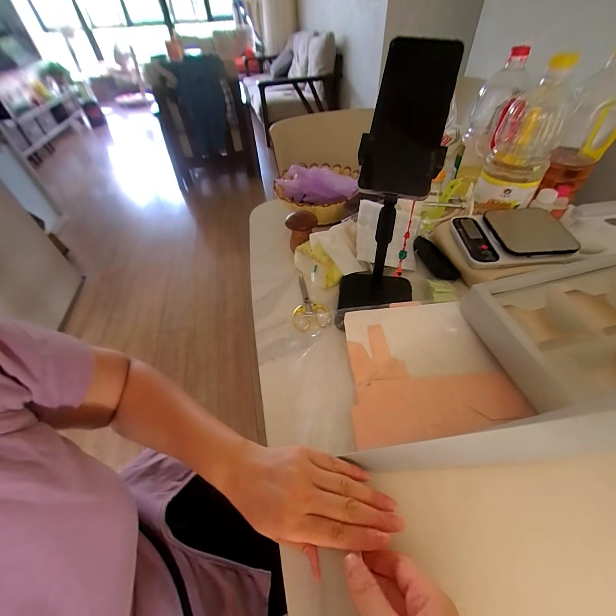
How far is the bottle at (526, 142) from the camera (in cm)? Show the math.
Opposite edges: (557, 53), (499, 209)
True span: about 30.8 cm
Apparent span = sqrt((557 - 499)^2 + (209 - 53)^2) = 166 px
Focal length: about 290 px
Depth = focal length * true span / apparent span = 290 * 30.8 / 166 = 53.8 cm
